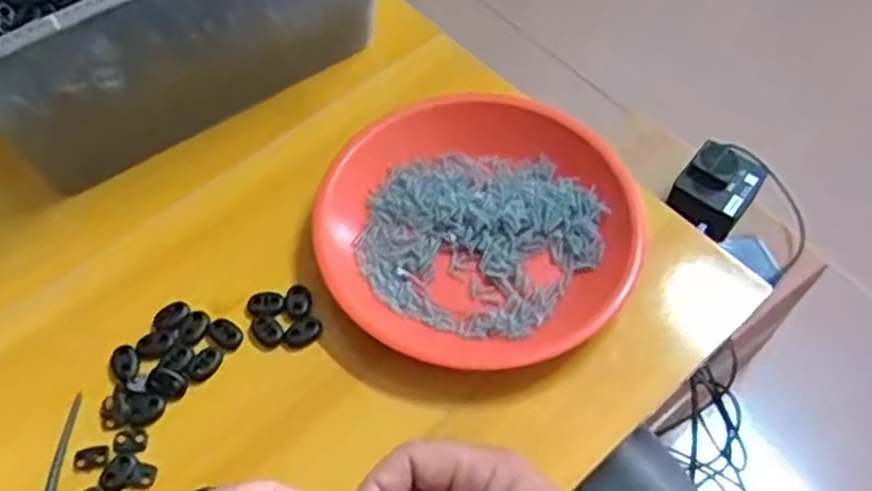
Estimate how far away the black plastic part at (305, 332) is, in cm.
46.4
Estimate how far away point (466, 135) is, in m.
0.467
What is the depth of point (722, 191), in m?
0.783
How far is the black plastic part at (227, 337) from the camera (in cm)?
46.2
